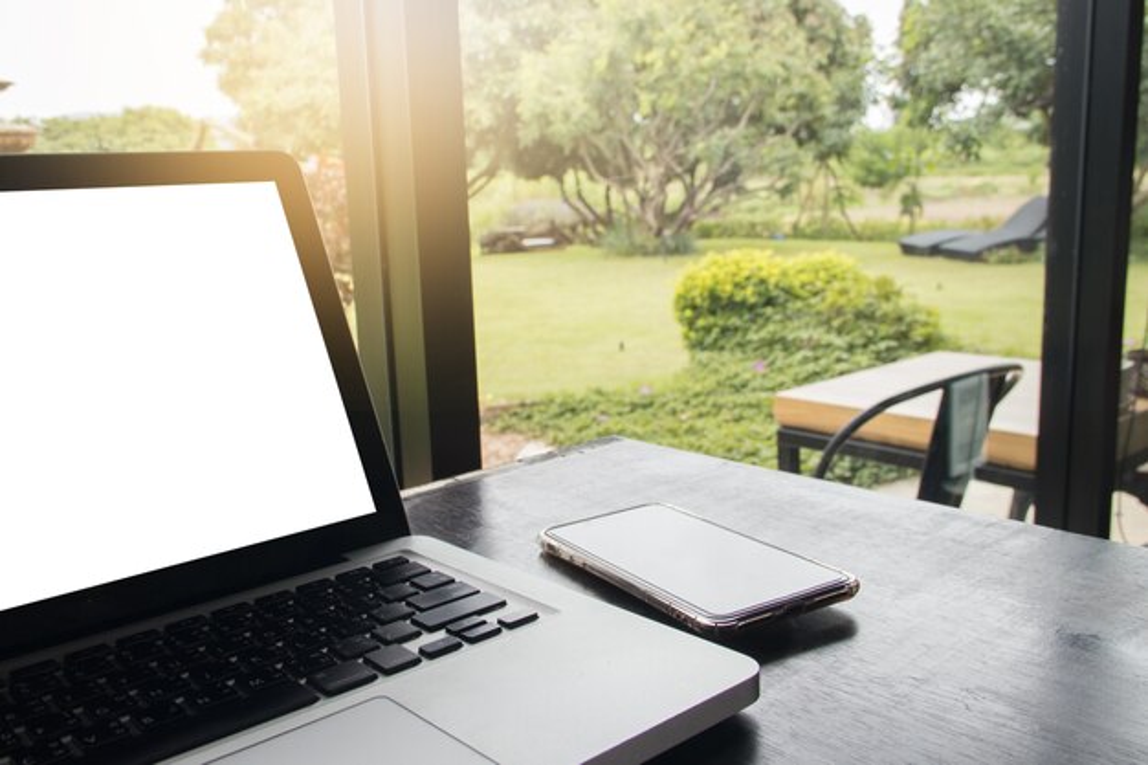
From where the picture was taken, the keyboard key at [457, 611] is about 23 in away.
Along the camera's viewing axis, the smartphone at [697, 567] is 24 in out.
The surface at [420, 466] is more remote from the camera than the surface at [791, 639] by 7 in.
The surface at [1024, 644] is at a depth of 23 in.
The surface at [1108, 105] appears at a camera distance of 32 in.
